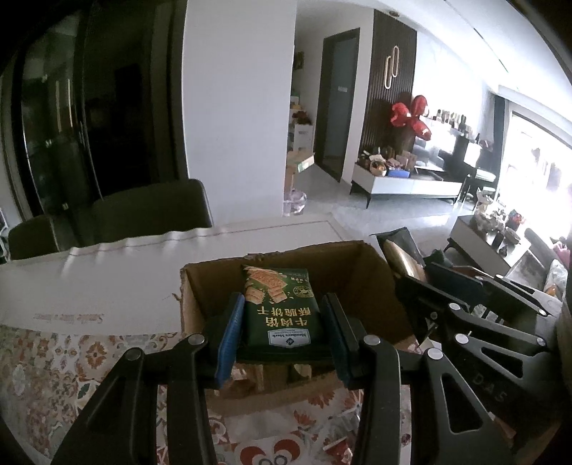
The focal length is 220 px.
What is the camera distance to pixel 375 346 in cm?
7.0

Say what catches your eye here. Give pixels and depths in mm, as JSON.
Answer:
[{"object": "brown cardboard box", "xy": [361, 283], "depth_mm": 296}, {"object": "green cracker packet", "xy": [280, 308], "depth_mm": 117}, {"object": "white table", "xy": [107, 272], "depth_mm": 393}]

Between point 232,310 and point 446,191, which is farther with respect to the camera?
point 446,191

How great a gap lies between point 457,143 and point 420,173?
3.704 feet

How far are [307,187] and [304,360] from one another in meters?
2.591

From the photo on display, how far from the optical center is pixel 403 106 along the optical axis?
181.4 cm

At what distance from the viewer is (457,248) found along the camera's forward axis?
1512 mm

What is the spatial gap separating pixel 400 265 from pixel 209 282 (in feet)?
0.665

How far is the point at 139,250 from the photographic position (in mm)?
462

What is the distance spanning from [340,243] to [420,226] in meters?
2.335

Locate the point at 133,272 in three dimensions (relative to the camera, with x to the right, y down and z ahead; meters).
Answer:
(-0.334, 0.064, 0.406)

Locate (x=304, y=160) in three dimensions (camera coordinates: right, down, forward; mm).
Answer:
(183, -730, 1837)

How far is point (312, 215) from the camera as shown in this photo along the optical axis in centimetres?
62.0

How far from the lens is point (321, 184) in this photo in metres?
2.659

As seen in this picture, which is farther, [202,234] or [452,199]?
[452,199]

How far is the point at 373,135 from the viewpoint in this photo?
211.6cm

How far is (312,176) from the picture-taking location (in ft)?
9.463

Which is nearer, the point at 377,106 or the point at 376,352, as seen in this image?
the point at 376,352
